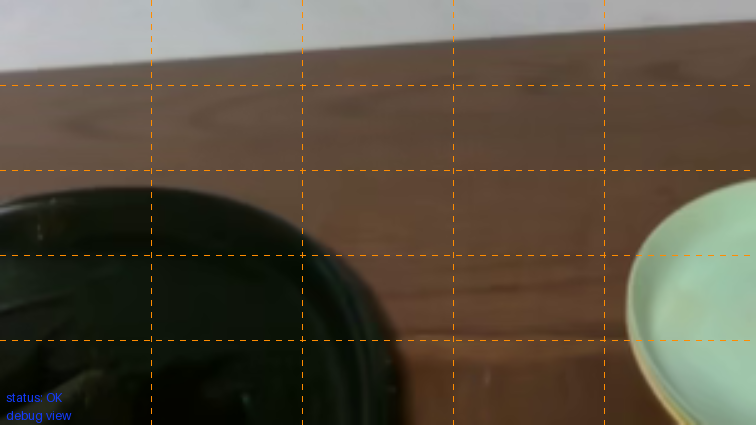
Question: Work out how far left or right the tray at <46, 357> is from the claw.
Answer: 19.8 centimeters to the left.

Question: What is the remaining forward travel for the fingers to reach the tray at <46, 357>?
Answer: 19.7 centimeters.

